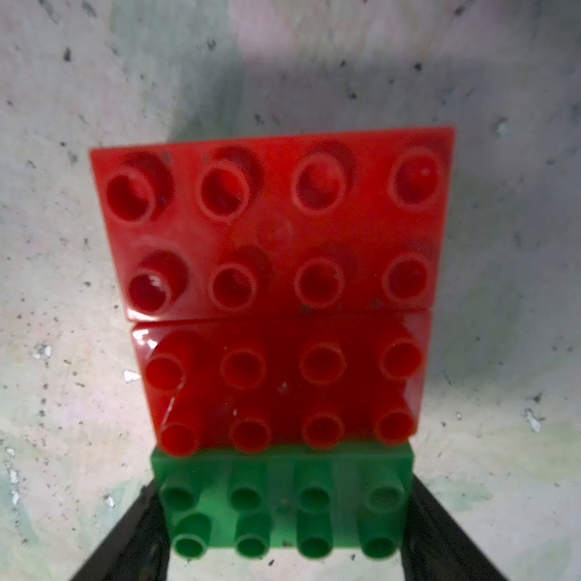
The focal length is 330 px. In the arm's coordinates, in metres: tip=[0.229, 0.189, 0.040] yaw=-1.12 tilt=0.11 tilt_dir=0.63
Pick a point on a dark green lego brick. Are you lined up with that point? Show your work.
Dark green lego brick: at (305, 499)
Where the gripper would land: (278, 486)
Offset right in the picture: about 0.006 m
Offset up in the picture: about 0.013 m, after correcting for the viewing angle (in raw pixels, the point is below the landing spot)
Picture right, in the arm's axes = (cos(yaw), sin(yaw)) = (cos(-1.12), sin(-1.12)) = (0.436, -0.900)
Picture up, in the arm's axes = (-sin(yaw), cos(yaw)) = (0.900, 0.436)
Move = offset right * picture right + offset up * picture up = 0.006 * (0.436, -0.900) + 0.013 * (0.900, 0.436) = (0.014, 0.000) m
Goal = tip + move = (0.229, 0.189) + (0.014, 0.000) = (0.243, 0.189) m
Length of the move = sqrt(0.014^2 + 0.000^2) = 0.014 m
Lined up (within 0.02 m)? 0.014 < 0.02, so yes
